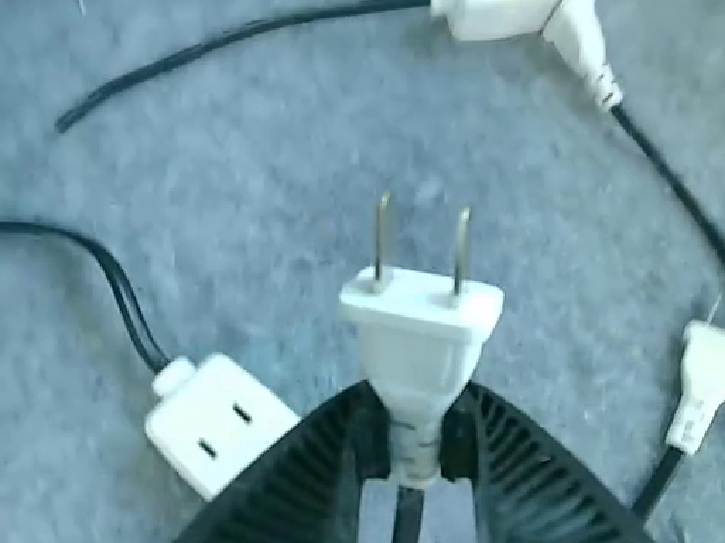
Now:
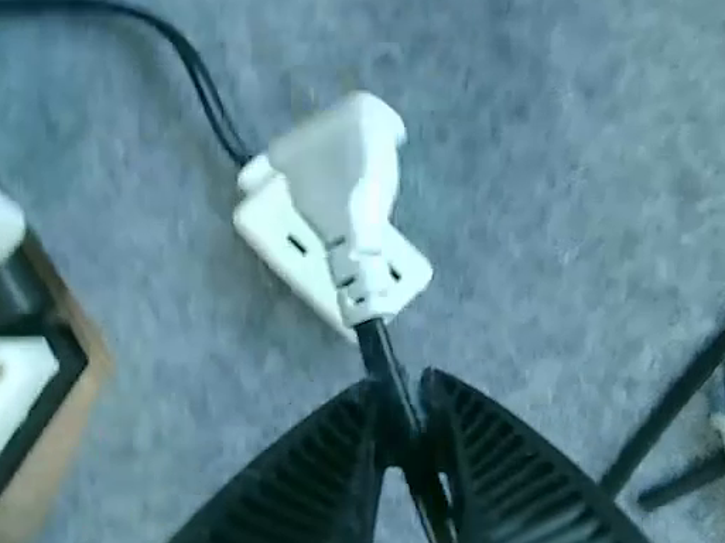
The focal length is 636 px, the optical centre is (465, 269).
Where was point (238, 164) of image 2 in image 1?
[153, 371]
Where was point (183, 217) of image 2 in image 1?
[94, 426]
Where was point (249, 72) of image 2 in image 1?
[169, 283]
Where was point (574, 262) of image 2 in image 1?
hidden
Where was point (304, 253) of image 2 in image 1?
[214, 457]
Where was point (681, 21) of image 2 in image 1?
[562, 220]
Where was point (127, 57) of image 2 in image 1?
[51, 275]
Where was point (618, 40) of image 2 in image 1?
[509, 238]
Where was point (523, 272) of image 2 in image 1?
hidden
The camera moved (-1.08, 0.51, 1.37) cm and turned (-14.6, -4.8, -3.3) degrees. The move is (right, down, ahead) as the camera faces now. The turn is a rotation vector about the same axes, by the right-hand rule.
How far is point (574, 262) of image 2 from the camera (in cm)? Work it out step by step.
In image 1: hidden, so can't triangulate
Depth: about 18.7 cm
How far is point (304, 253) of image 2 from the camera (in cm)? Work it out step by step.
In image 1: (214, 457)
Lens distortion: small
With the camera's turn undone = (214, 457) rotated by (14.6, 4.8, 3.3) degrees = (277, 275)
Parallax in x = 277 - 304 = -27 px
Pixels from centre = 277 - 465 = -188 px
Depth = (focal length * move right - pixels from centre * move ahead) / parallax = (636 * (-1.08) - (-188) * 1.37) / (-27) = (-686.88 - (-257.56)) / (-27) = -429.32 / (-27) = 15.9 cm
